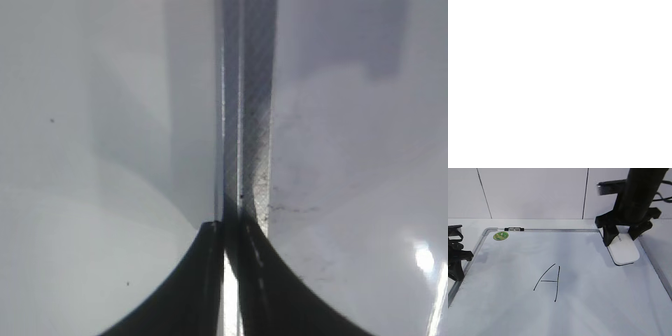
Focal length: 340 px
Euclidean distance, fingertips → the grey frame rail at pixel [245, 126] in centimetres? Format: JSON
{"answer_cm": 4.6}
